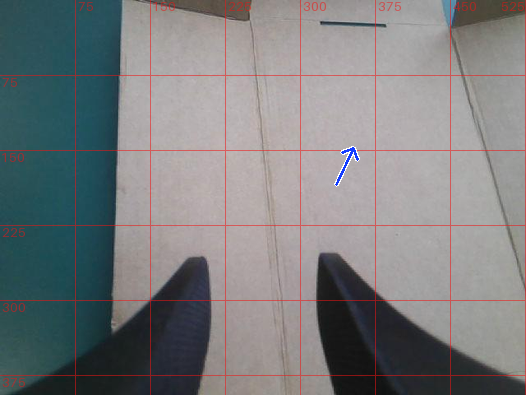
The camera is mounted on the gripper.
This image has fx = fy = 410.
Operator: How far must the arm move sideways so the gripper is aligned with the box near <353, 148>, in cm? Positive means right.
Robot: 7.0
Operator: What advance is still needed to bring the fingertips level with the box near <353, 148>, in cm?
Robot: 18.7
